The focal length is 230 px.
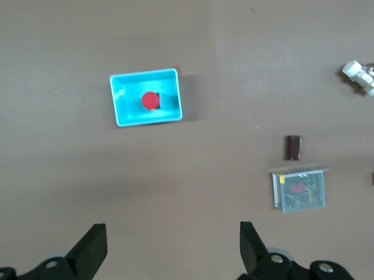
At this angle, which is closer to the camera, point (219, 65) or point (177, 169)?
point (219, 65)

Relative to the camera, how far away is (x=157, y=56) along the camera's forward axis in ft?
1.77

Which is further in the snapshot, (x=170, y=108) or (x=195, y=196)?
(x=195, y=196)

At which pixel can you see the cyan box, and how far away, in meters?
(120, 99), 0.518 meters

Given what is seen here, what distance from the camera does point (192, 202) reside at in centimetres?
59.7

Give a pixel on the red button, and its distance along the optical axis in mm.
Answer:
[150, 101], 479 mm

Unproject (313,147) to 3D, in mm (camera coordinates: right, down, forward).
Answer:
(319, 14, 579)

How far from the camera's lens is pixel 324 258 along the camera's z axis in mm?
628

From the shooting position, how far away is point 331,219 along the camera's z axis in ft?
2.00

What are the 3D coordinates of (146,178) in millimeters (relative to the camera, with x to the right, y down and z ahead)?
(-110, 92, 585)

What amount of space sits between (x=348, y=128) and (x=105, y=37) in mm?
641

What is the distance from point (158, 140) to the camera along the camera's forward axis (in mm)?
571

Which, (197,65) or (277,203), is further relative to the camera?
(277,203)

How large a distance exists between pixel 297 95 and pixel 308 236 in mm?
385

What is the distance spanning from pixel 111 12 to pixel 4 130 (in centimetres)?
39.3

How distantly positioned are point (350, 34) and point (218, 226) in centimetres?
57.7

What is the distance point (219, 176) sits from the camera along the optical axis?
0.59 meters

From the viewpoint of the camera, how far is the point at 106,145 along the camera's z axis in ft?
1.87

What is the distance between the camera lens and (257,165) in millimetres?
584
